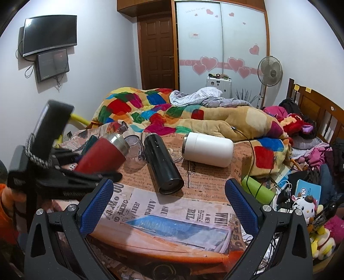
**Question:** To grasp the white cup at [207, 150], what opening width is needed?
**Answer:** Around 7.9 cm.

**Question:** Can you tell how far the newspaper-print tablecloth at [176, 219] is from the camera?
**Answer:** Around 25.6 cm.

